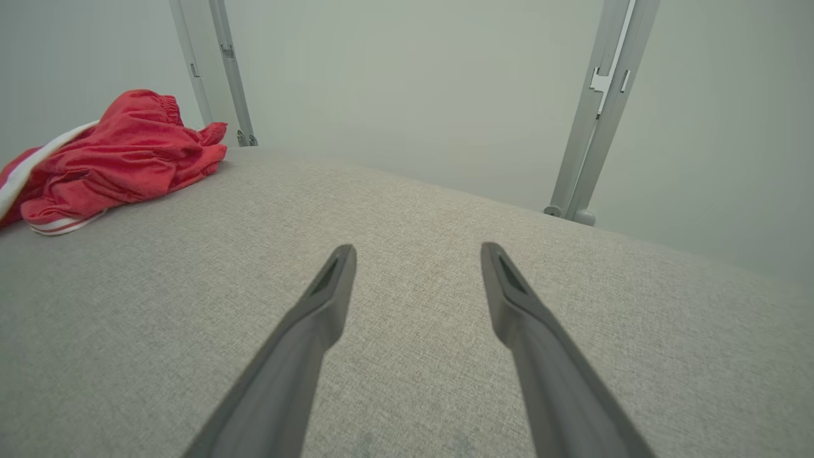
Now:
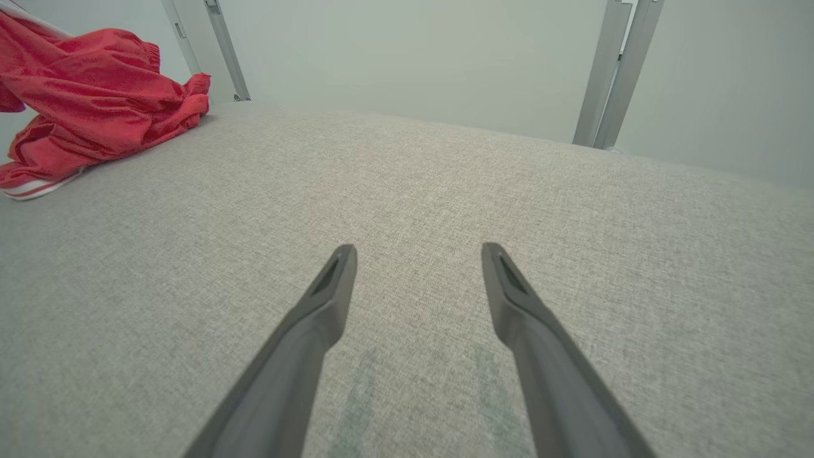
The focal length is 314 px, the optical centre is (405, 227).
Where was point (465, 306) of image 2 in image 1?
[456, 365]
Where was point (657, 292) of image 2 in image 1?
[604, 360]
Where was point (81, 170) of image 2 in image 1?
[105, 210]
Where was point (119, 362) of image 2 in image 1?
[167, 402]
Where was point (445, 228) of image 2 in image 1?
[440, 294]
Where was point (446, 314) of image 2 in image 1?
[441, 372]
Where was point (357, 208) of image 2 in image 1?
[367, 271]
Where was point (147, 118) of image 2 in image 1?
[172, 166]
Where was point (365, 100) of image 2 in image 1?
[364, 149]
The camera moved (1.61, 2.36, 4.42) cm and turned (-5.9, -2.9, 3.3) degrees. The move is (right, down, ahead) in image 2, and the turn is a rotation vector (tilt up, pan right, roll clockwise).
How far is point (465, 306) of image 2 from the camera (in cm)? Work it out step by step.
Same point in image 1: (456, 365)
Lens distortion: small
With the camera's turn undone = (456, 365) rotated by (5.9, 2.9, -3.3) degrees = (477, 326)
Shift in y = 326 − 306 = 20 px
Pixels from centre = 326 − 227 = 99 px
Depth = (focal length × move down − pixels from centre × move ahead) ÷ shift = (314 × 2.36 − 99 × 4.42) ÷ 20 = (741.04 − 437.58) ÷ 20 = 303.46 ÷ 20 = 15.2 cm
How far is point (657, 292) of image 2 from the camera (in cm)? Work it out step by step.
Same point in image 1: (604, 360)
Lens distortion: small
With the camera's turn undone = (604, 360) rotated by (5.9, 2.9, -3.3) degrees = (626, 315)
Shift in x = 626 − 657 = -31 px
Pixels from centre = 626 − 405 = 221 px
Depth = (focal length × move right − pixels from centre × move ahead) ÷ shift = (314 × 1.61 − 221 × 4.42) ÷ (-31) = (505.54 − 976.82) ÷ (-31) = -471.28 ÷ (-31) = 15.2 cm
